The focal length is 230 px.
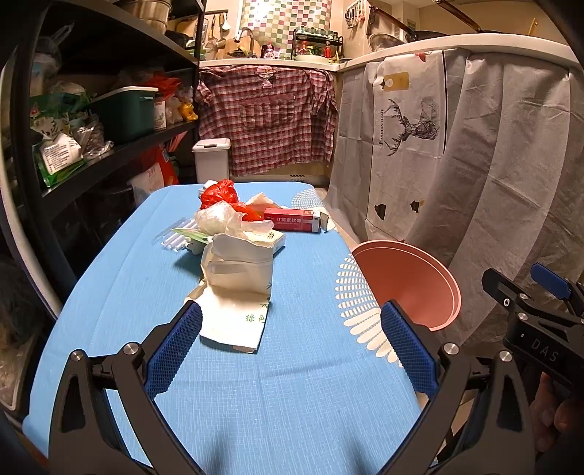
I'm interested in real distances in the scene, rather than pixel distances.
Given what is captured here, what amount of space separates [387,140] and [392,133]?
0.116 feet

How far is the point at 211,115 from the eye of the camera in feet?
3.56

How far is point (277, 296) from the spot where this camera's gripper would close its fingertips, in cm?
16.0

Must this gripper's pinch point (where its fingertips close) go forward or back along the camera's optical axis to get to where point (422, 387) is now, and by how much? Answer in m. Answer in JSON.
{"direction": "back", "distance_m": 0.073}

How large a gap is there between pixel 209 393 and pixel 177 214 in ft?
1.26

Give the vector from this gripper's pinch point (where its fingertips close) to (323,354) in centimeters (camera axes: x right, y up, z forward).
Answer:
(3.4, -8.9, 8.6)

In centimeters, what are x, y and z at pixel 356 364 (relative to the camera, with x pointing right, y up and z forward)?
(6.8, -13.4, 20.5)

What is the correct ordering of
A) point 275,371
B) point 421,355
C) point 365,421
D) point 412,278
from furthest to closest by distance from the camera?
1. point 412,278
2. point 275,371
3. point 365,421
4. point 421,355

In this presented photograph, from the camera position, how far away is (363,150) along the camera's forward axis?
82.2cm

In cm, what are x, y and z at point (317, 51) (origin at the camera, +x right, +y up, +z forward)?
(19.6, 146.7, 130.8)

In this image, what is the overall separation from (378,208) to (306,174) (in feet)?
2.62

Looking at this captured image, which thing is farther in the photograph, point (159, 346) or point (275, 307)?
point (275, 307)

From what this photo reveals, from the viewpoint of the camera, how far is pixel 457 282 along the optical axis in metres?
0.41

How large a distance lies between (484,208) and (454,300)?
0.684ft

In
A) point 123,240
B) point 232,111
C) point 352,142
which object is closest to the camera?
point 123,240

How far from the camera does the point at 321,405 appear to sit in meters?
0.17

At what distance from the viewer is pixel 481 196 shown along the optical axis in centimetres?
35.3

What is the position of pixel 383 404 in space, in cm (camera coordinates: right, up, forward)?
(9.0, -16.5, 16.3)

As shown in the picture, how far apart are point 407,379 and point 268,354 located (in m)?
0.15

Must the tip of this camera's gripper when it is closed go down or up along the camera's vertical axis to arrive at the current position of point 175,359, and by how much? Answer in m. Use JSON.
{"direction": "down", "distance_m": 0.017}

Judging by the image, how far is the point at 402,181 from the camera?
616mm

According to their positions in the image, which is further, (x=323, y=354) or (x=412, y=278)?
(x=412, y=278)

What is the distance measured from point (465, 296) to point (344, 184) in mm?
840

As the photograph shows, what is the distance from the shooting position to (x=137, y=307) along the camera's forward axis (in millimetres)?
235

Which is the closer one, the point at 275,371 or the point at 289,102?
the point at 275,371

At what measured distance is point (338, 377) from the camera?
7.59 inches

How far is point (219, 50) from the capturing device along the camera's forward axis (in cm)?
122.8
